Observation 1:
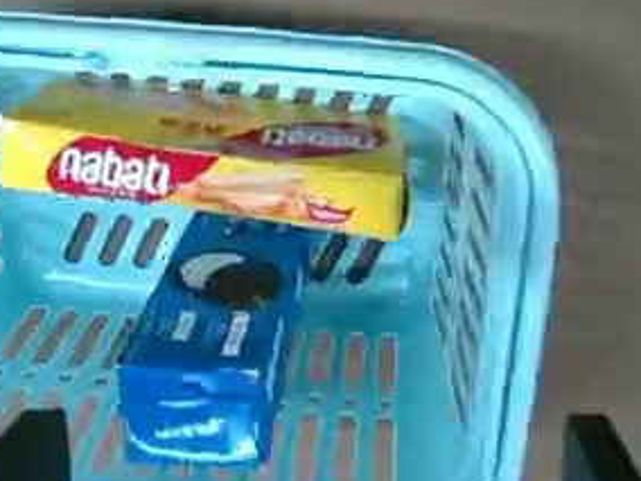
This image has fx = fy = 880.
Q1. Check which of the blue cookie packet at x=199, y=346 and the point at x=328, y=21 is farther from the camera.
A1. point at x=328, y=21

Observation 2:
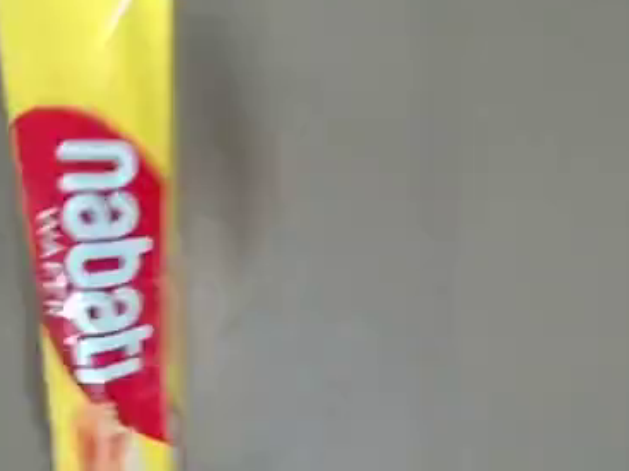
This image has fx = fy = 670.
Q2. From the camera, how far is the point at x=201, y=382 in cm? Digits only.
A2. 25.8

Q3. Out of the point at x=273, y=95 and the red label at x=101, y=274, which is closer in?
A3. red label at x=101, y=274

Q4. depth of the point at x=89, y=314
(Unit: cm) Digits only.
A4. 15.5

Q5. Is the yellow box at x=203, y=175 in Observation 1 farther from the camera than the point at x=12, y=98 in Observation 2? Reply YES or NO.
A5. YES.

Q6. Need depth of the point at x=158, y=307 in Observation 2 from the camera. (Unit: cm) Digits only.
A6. 16.2

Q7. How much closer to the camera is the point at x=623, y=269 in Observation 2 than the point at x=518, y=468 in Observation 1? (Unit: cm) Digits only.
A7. 8.2

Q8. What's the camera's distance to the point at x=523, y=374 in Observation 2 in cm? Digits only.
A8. 29.4

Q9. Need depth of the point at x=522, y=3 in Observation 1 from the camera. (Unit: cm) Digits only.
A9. 46.9

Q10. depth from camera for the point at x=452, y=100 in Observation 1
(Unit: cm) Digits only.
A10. 31.7

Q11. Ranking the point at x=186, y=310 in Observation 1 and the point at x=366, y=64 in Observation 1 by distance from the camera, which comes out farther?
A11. point at x=186, y=310 in Observation 1

